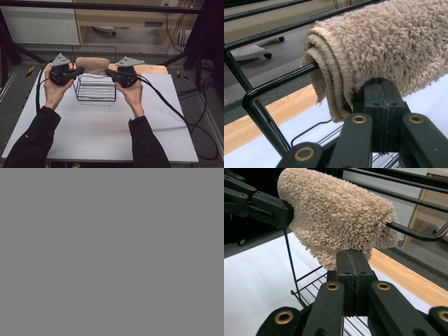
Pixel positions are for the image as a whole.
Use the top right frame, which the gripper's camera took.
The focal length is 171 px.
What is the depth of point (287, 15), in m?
1.262
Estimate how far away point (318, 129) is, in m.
0.361
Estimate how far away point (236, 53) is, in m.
1.515
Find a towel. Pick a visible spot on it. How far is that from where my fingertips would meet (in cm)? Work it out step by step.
Where the fingertips would meet: at (374, 93), depth: about 11.4 cm
Towel: at (390, 47), depth: about 10.9 cm
Ahead = object depth - fingertip depth = 10.9 - 11.4 = -0.5 cm
Right of the fingertips: about 1.0 cm
Down from the fingertips: about -3.0 cm
Straight-line distance = sqrt(ahead^2 + right^2 + down^2) = sqrt((-0.5)^2 + 1.0^2 + (-3.0)^2) = 3.2 cm
